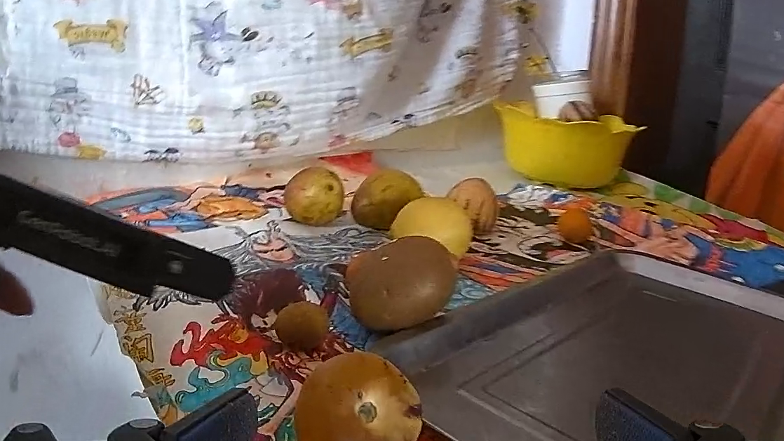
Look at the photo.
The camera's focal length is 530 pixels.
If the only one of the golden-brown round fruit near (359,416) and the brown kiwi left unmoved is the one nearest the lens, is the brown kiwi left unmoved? no
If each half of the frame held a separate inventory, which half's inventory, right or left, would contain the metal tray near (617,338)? right
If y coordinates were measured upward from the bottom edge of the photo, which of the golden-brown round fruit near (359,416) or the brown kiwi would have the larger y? the brown kiwi
